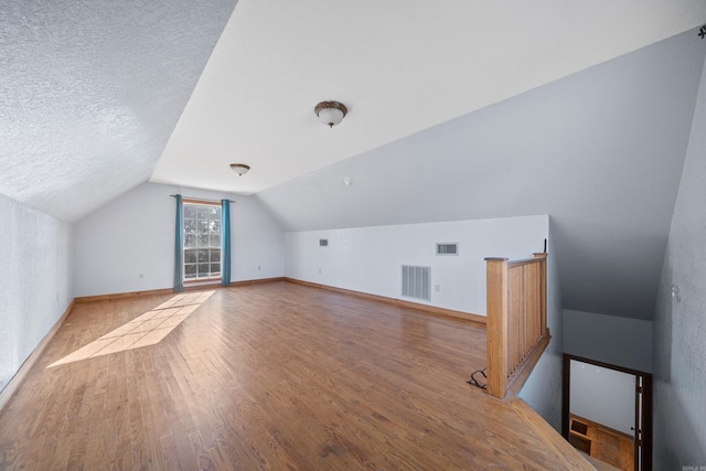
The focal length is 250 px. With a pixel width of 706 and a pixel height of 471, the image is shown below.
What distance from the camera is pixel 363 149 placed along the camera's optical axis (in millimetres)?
3260

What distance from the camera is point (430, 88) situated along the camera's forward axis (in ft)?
6.52

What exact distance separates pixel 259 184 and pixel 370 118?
3.53 m

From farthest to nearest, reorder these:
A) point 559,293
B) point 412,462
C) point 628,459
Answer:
point 628,459
point 559,293
point 412,462

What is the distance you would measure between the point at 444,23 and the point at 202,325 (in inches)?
161

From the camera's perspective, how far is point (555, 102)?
206 centimetres

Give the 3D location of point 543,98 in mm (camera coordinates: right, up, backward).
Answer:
(1558, 1120, -2064)

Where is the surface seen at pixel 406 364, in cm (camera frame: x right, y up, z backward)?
(51, -122, -238)

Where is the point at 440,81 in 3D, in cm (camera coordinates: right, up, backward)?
(66, 116, -189)

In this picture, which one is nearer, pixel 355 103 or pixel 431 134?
pixel 355 103

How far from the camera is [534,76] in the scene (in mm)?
1859

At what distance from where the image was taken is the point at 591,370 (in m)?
5.48

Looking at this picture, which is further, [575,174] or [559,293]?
[559,293]

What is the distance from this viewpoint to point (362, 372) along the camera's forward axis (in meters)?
2.23

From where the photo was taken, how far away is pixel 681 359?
2.21 metres

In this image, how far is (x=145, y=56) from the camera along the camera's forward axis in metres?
1.26

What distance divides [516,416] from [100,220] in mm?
6857

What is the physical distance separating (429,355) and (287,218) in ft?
16.5

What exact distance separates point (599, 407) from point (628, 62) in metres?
6.94

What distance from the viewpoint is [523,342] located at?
238cm

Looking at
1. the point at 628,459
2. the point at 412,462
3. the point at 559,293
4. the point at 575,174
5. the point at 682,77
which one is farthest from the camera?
the point at 628,459

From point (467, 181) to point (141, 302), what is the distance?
19.5ft
